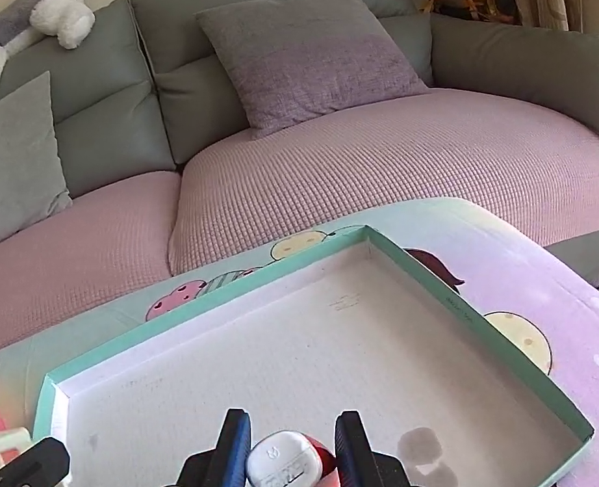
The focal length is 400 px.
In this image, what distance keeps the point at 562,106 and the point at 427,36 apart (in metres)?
0.499

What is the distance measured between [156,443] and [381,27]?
0.962 m

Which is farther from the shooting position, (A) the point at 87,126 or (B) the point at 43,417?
(A) the point at 87,126

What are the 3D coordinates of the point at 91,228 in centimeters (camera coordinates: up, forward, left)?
(3.7, 61.3, 34.8)

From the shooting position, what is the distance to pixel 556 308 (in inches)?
9.24

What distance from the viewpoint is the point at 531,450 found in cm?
15.9

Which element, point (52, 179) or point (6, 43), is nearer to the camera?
point (52, 179)

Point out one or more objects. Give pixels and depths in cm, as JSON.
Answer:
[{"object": "white cap", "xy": [286, 467], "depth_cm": 9.8}, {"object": "tray", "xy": [476, 323], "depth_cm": 21.5}]

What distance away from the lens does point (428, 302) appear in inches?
10.23

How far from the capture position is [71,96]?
866 millimetres

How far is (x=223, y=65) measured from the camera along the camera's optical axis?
0.832 metres

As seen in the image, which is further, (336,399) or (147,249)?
(147,249)

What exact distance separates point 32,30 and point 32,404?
108.9 centimetres

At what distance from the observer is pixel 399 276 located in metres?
0.290

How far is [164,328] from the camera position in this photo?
28.8 centimetres

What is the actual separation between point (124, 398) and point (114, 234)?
0.369m

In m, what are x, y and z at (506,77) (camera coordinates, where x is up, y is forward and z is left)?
(0.395, 0.764, -0.459)

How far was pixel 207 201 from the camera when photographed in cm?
57.0
